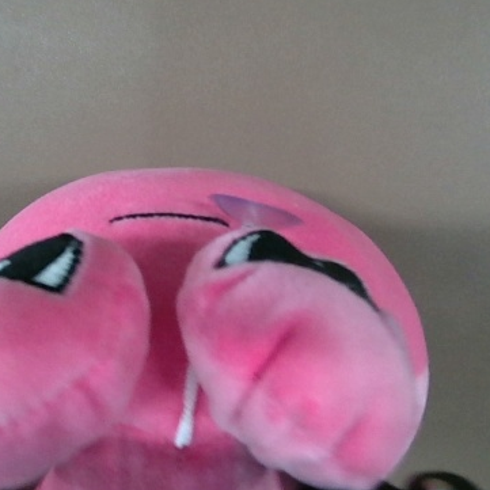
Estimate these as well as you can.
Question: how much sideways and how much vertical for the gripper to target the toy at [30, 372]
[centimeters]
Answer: Left 2.0 cm; up 4.1 cm.

